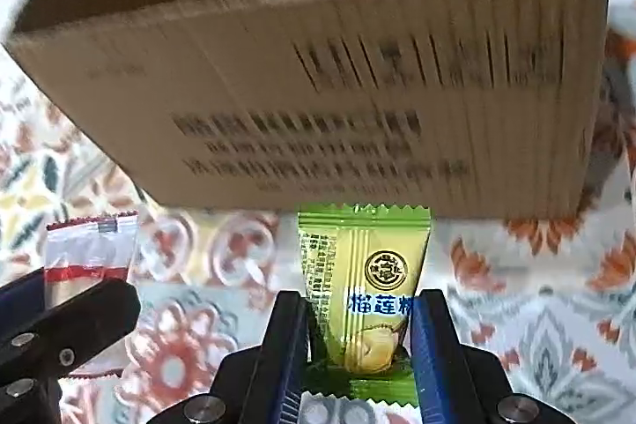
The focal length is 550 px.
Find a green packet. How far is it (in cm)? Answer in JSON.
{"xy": [362, 255], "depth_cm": 11.9}
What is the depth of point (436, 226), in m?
0.263
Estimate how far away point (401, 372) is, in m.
0.114
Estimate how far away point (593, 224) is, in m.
0.241
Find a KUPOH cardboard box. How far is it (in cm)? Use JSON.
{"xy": [362, 0], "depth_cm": 14.2}
